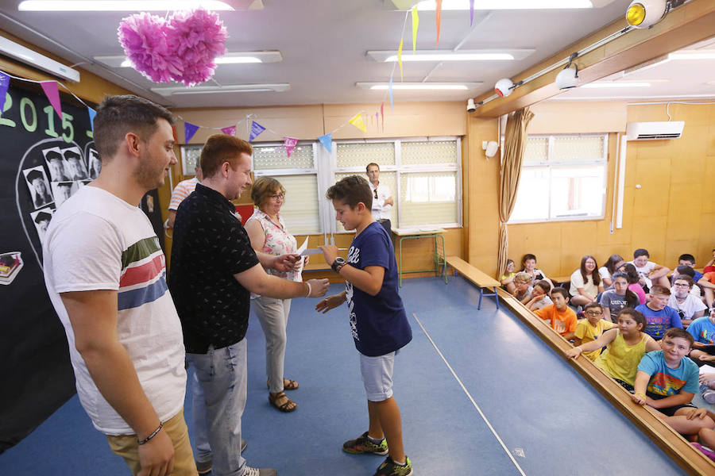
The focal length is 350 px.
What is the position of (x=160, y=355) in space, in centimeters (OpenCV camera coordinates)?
(-58, 34, 102)

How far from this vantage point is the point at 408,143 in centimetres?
597

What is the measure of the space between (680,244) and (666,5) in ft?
19.1

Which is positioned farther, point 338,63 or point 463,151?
point 463,151

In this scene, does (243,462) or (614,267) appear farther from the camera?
(614,267)

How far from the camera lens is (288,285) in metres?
1.55

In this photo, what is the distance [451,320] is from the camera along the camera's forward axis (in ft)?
13.3

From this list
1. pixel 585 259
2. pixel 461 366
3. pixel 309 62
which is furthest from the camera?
pixel 585 259

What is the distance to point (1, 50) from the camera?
2.44 m

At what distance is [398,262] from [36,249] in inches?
183

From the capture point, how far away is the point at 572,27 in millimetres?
3033

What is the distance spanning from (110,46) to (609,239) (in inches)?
303

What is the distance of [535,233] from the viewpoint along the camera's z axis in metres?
6.20

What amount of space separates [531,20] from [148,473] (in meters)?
3.68

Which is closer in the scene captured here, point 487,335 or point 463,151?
point 487,335

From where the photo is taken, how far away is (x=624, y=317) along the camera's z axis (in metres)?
2.69

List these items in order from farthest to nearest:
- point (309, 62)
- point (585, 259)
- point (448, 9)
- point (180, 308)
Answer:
point (585, 259)
point (309, 62)
point (448, 9)
point (180, 308)

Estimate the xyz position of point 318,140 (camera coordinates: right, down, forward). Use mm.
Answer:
(-635, -1616, 5703)

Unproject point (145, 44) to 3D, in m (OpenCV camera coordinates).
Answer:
(-1.11, -1.02, 1.81)

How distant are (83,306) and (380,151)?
5.51m

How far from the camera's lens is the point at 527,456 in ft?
6.70

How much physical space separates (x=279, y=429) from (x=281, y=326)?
68 centimetres

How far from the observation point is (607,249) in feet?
20.7
